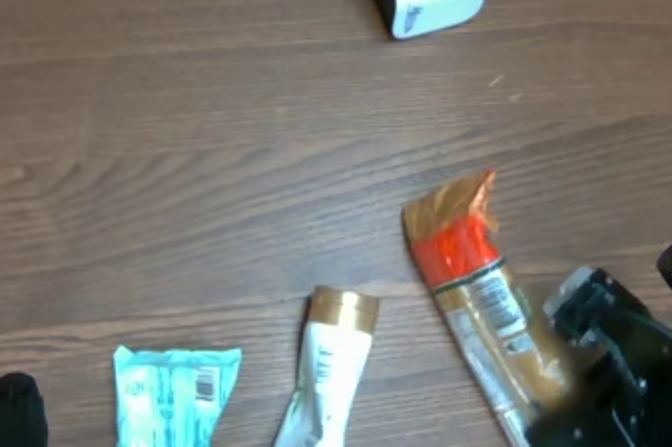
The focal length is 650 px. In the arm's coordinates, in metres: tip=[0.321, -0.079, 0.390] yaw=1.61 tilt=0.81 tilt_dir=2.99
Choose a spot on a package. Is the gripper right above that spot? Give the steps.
Package: pixel (174, 386)
Where the gripper would land: (262, 407)
Error right in the image ≈ -0.061 m
Error up in the image ≈ 0.013 m
Image right, in the arm's axes = (cos(yaw), sin(yaw)) = (cos(1.61), sin(1.61)) = (-0.039, 0.999)
Image up, in the arm's axes = (-sin(yaw), cos(yaw)) = (-0.999, -0.039)
Move = error right × image right + error up × image up = -0.061 × (-0.039, 0.999) + 0.013 × (-0.999, -0.039) = (-0.011, -0.061) m
New position = tip + move = (0.321, -0.079) + (-0.011, -0.061) = (0.310, -0.140) m
Length of the move = √((-0.011)² + (-0.061)²) = 0.062 m
Lined up (within 0.02 m)? 0.062 ≥ 0.02, so no
